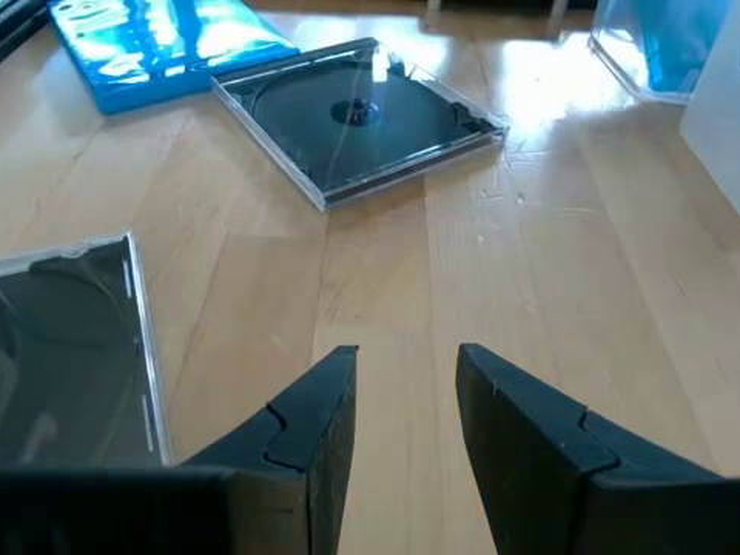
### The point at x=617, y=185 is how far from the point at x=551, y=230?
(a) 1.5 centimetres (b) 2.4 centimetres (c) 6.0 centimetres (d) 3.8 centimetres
c

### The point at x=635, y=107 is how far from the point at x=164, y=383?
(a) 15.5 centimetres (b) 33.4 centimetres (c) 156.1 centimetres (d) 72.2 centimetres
b

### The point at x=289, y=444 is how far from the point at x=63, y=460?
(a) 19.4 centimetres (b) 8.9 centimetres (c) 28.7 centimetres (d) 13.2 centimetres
d

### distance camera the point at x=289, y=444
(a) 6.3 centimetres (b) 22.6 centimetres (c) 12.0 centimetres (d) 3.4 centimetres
a

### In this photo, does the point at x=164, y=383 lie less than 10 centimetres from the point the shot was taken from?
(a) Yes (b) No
b

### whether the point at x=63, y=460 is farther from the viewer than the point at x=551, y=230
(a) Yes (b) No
b

